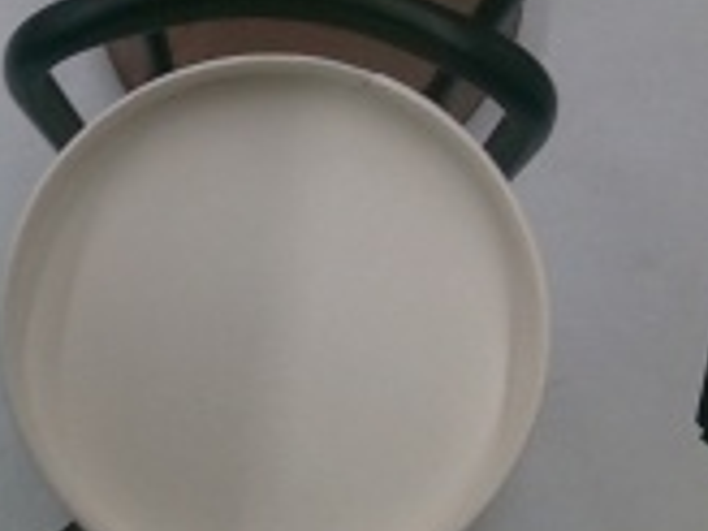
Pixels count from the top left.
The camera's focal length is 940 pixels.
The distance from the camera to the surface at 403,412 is 9.8 centimetres.
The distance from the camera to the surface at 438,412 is 9.8 centimetres.
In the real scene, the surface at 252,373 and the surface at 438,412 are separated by 1.9 centimetres, point to point.
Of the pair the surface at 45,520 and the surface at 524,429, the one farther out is the surface at 45,520.
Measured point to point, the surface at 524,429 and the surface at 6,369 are 5.3 centimetres apart.
